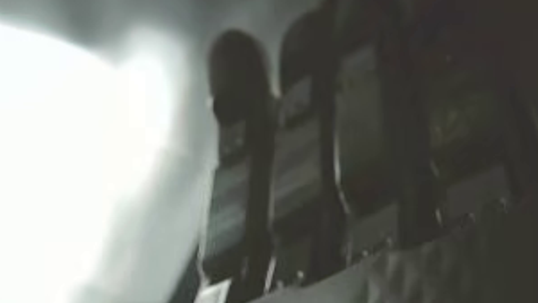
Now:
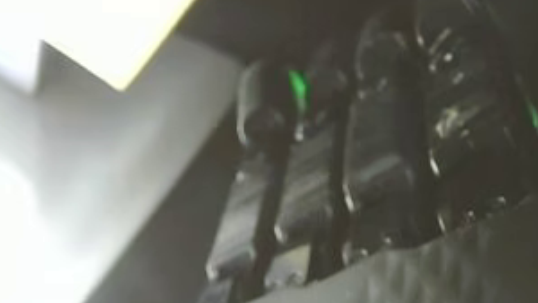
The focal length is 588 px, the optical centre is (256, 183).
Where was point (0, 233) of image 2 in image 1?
[174, 85]
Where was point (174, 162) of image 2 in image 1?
out of view
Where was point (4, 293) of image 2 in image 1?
[187, 135]
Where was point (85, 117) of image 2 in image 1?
out of view
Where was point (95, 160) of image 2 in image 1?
[241, 4]
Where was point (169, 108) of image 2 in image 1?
out of view
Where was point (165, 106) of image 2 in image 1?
out of view
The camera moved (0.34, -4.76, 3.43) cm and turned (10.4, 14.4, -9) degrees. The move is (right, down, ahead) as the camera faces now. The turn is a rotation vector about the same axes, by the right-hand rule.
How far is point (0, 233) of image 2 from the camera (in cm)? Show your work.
Same point in image 1: (174, 85)
Lens distortion: small
Corrected for the turn = (174, 85) rotated by (-10.4, -14.4, 9) degrees = (27, 166)
Disparity in y = 166 - 233 = -67 px
Pixels from centre = 166 - 183 = -17 px
Depth = (focal length * move down - pixels from centre * move ahead) / disparity = (588 * (-4.76) - (-17) * 3.43) / (-67) = (-2798.88 - (-58.31)) / (-67) = -2740.57 / (-67) = 40.9 cm
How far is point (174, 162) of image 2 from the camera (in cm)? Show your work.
Same point in image 1: out of view, so can't triangulate
Depth ≈ 43.7 cm
